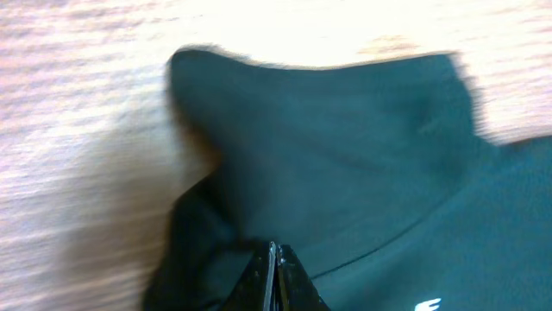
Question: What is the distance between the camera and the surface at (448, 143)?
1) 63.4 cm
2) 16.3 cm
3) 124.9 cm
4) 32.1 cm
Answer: 2) 16.3 cm

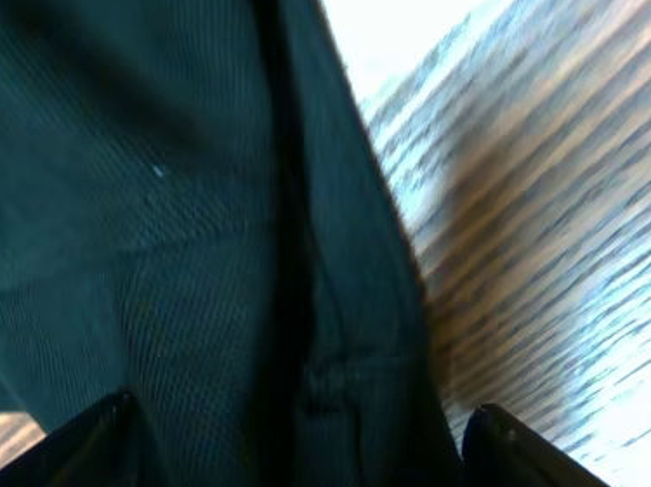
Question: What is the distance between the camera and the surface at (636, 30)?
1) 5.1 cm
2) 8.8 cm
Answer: 2) 8.8 cm

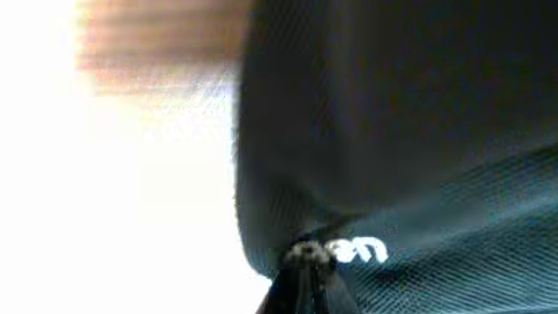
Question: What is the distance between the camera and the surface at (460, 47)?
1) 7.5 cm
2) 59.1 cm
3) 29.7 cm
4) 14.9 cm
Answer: 1) 7.5 cm

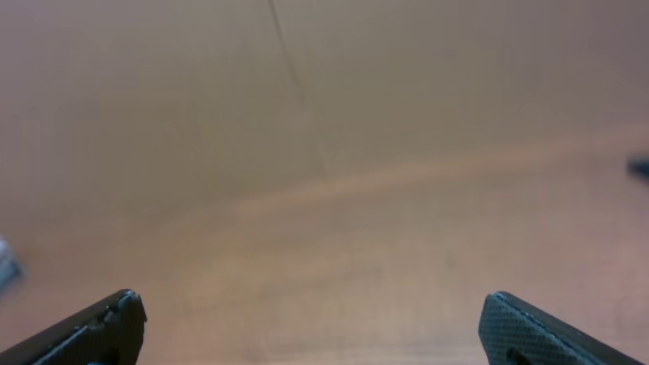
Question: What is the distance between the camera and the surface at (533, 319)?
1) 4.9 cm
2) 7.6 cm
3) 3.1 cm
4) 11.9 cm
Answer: 2) 7.6 cm

